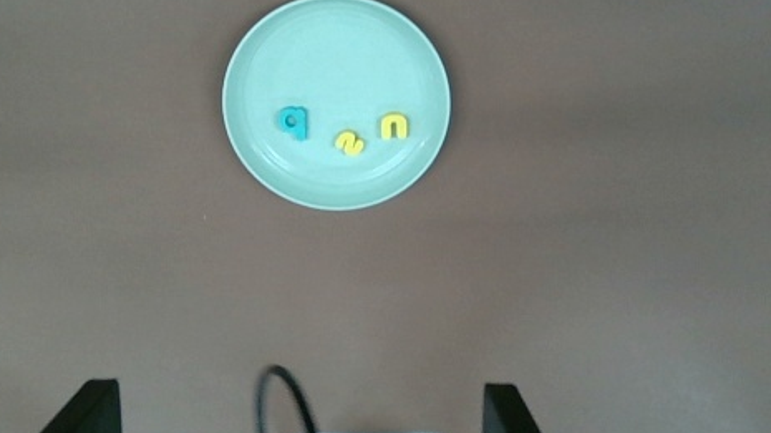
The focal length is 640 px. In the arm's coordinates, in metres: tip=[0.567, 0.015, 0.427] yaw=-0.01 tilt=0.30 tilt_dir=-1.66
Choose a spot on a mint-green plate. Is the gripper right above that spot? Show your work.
Mint-green plate: at (340, 57)
Spot straight below the gripper: (343, 37)
Offset right in the image: about -0.003 m
Offset up in the image: about -0.017 m
Image right, in the arm's axes = (cos(yaw), sin(yaw)) = (cos(-0.01), sin(-0.01)) = (1.000, -0.010)
Image up, in the arm's axes = (-sin(yaw), cos(yaw)) = (0.010, 1.000)
Move = offset right * image right + offset up * image up = -0.003 * (1.000, -0.010) + (-0.017) * (0.010, 1.000) = (-0.003, -0.017) m
Goal = tip + move = (0.567, 0.015) + (-0.003, -0.017) = (0.564, -0.002) m
Distance to move = sqrt((-0.003)^2 + (-0.017)^2) = 0.017 m
Lined up (within 0.02 m)? 0.017 < 0.02, so yes
